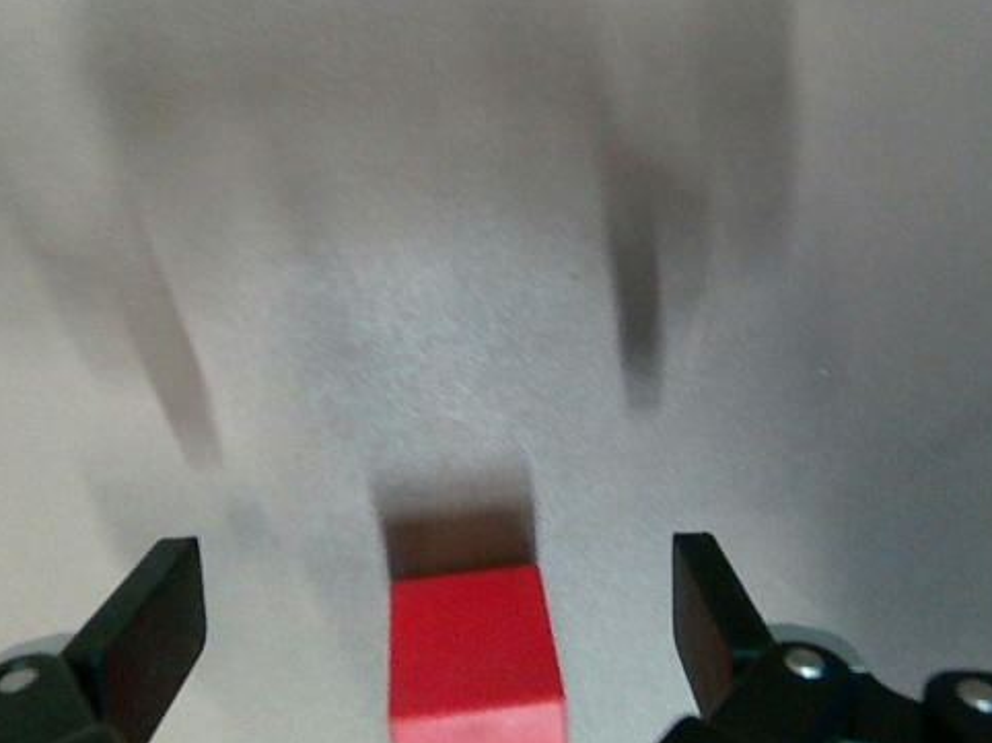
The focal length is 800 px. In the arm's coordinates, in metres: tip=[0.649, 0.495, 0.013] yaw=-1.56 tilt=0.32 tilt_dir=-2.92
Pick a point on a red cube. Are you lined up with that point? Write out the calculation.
Red cube: at (474, 645)
Going straight down, the gripper lands at: (436, 500)
Gap right in the picture ≈ 0.006 m
Gap up in the picture ≈ -0.017 m
Picture right, in the arm's axes = (cos(yaw), sin(yaw)) = (cos(-1.56), sin(-1.56)) = (0.011, -1.000)
Picture up, in the arm's axes = (-sin(yaw), cos(yaw)) = (1.000, 0.011)
Move = gap right × picture right + gap up × picture up = 0.006 × (0.011, -1.000) + (-0.017) × (1.000, 0.011) = (-0.017, -0.006) m
Target = tip + move = (0.649, 0.495) + (-0.017, -0.006) = (0.632, 0.489) m
Length of the move = √((-0.017)² + (-0.006)²) = 0.018 m
Lined up (within 0.02 m)? 0.018 < 0.02, so yes
